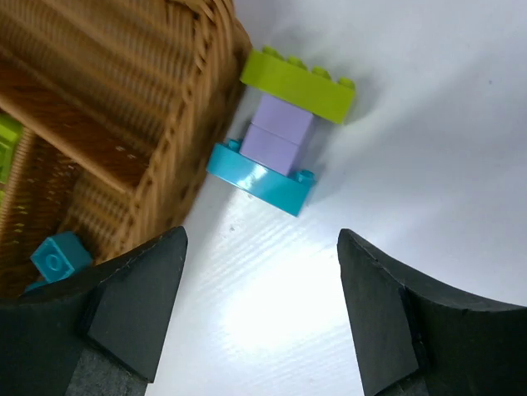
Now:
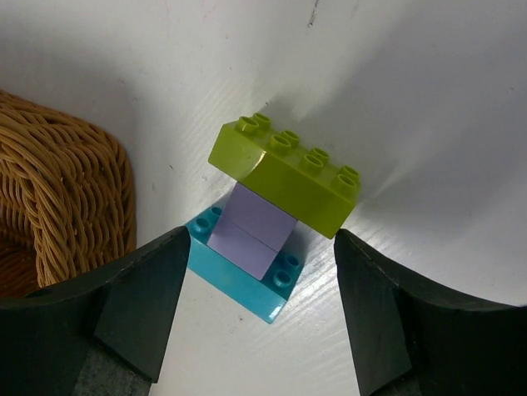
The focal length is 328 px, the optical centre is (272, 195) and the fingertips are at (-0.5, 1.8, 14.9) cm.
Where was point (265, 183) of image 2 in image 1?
[287, 89]
